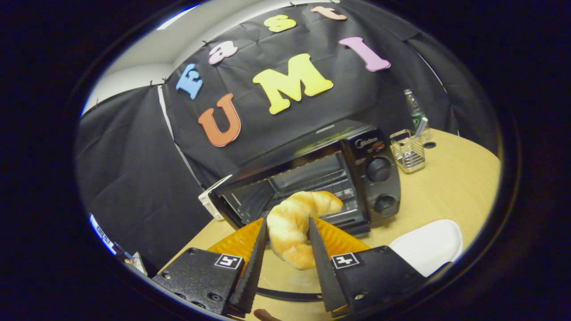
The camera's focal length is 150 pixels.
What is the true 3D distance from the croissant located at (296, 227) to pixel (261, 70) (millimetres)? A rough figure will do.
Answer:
Close to 854 millimetres.
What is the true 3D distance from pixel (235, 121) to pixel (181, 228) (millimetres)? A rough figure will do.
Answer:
Close to 917 millimetres.
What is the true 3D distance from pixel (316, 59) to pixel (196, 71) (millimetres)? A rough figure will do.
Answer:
Close to 895 millimetres.
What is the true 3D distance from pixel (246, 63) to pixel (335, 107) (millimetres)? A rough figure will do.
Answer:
Close to 615 millimetres.
